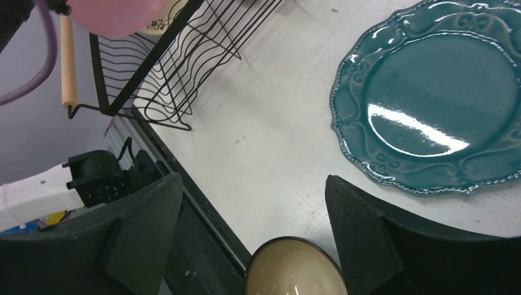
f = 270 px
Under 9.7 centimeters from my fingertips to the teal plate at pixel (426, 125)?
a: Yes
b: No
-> b
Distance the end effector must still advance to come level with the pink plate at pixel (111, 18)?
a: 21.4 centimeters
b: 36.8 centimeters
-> b
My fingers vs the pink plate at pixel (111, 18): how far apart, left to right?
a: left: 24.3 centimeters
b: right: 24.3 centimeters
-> a
